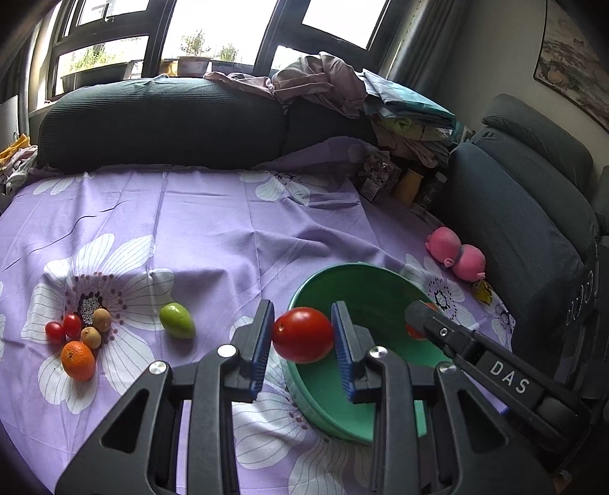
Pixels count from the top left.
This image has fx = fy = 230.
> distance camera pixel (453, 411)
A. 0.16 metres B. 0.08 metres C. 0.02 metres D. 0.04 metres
D
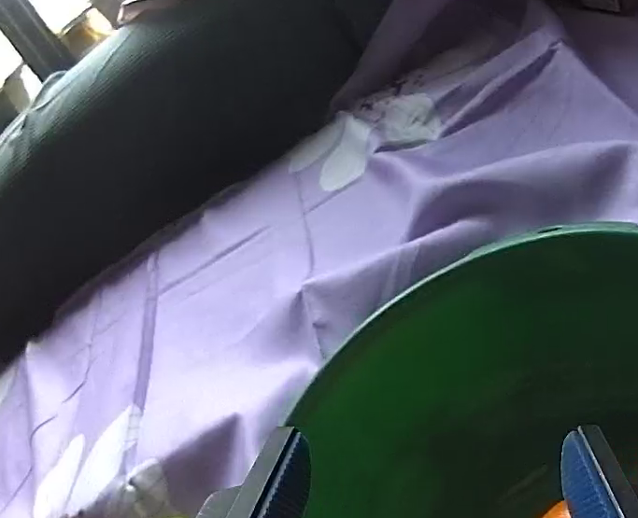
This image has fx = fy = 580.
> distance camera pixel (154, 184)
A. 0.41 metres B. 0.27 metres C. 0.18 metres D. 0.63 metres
D
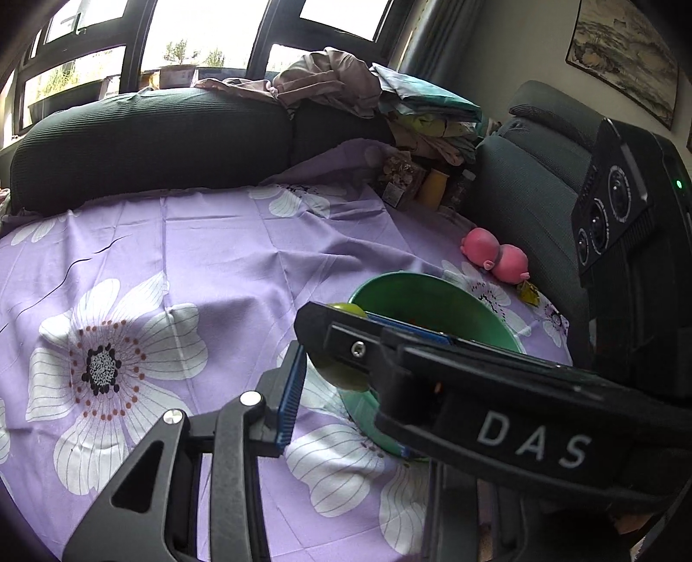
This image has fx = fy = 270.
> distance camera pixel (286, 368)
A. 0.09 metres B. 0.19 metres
A
